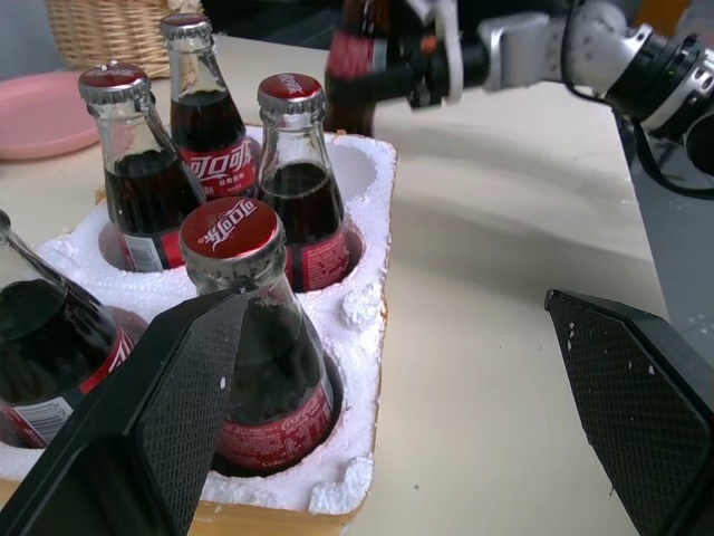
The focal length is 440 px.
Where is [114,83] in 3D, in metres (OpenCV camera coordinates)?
(-0.103, -0.079, 0.185)

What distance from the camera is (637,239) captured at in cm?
39.6

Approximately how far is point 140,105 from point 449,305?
0.23 meters

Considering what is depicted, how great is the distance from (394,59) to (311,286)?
8.03 inches

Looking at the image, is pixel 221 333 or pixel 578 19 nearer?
pixel 221 333

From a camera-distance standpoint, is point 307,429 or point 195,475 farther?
point 307,429

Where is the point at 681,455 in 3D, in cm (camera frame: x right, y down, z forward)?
(4.5, 2.6, 6.0)

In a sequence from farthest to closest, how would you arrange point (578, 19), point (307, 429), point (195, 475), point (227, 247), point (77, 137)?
1. point (77, 137)
2. point (578, 19)
3. point (307, 429)
4. point (227, 247)
5. point (195, 475)

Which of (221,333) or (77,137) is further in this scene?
(77,137)

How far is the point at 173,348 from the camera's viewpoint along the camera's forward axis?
0.07 m

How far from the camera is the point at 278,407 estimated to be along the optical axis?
0.15 metres

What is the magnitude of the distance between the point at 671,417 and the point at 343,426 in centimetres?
12.6

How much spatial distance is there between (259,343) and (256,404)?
23 mm

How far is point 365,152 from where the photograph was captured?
30.3 cm

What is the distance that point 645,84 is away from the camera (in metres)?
0.31

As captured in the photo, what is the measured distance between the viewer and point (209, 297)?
92mm

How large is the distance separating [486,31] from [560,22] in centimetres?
5.3

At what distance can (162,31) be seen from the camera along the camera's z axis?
24.3 cm

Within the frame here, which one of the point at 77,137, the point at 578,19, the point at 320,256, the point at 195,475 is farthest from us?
the point at 77,137

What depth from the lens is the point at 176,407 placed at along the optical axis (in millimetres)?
66

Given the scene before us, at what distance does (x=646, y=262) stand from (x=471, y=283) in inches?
6.45

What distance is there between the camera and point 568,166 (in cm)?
48.1

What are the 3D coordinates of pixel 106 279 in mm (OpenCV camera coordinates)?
(-126, 5, 220)
